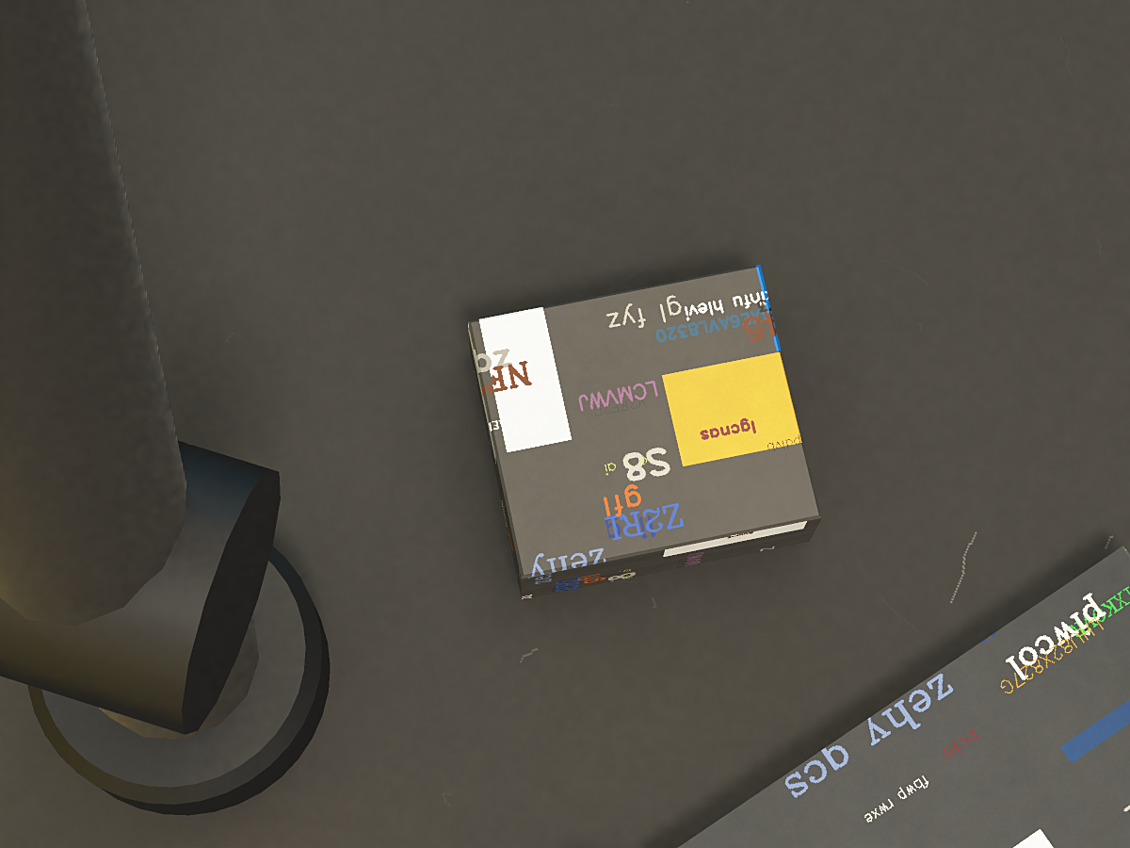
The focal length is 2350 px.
depth to the box at (642, 432):
640mm
point (257, 503) depth estimate:
494mm
point (734, 356) distance to camera:
646mm
point (311, 277) range from camera:
683mm
point (831, 591) depth (from camera):
661mm
